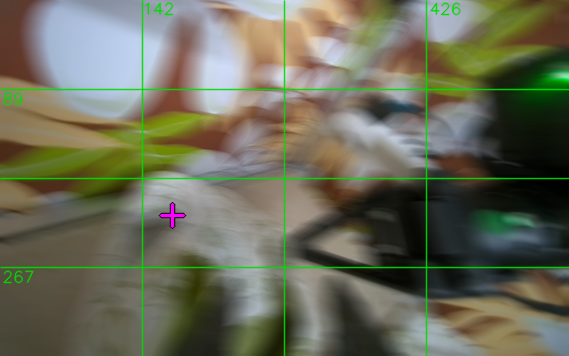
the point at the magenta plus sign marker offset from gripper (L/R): 11 cm to the left
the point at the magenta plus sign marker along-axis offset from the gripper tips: 9 cm
